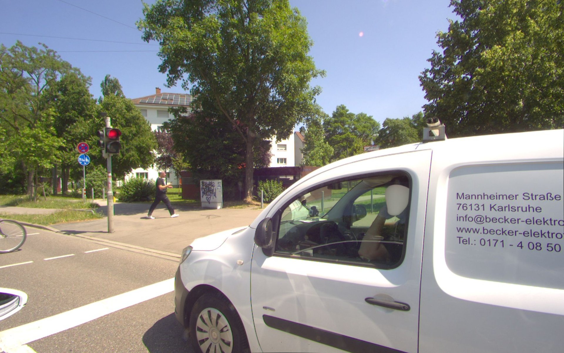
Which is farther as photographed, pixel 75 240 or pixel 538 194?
pixel 75 240

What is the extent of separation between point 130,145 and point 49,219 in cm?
2033

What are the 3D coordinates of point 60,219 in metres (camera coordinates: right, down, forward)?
(-8.01, 1.29, 10.41)

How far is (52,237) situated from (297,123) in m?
12.8

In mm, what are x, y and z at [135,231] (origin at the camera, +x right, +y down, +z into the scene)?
(-4437, 1428, 8727)

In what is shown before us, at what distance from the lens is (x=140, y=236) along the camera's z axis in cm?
792

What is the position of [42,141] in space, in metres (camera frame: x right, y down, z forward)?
(-15.31, -2.48, 18.38)

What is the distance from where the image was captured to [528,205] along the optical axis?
1.33 meters

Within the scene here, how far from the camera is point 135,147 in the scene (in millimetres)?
28884

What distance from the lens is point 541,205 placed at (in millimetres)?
1328

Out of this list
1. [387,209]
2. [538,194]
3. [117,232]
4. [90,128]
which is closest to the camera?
[538,194]

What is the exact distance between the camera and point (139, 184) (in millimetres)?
19711

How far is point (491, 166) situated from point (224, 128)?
49.0ft

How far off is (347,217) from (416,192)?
1.78 metres

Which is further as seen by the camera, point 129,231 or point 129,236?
point 129,231

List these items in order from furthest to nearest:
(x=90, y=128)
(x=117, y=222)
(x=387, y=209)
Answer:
(x=90, y=128) → (x=117, y=222) → (x=387, y=209)

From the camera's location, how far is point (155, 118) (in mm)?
51269

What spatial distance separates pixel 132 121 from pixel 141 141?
2.25m

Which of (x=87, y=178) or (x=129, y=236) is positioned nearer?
(x=129, y=236)

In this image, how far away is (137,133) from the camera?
98.4ft

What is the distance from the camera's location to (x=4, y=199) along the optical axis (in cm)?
2006

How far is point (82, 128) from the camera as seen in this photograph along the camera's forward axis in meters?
31.7

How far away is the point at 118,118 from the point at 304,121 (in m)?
20.2
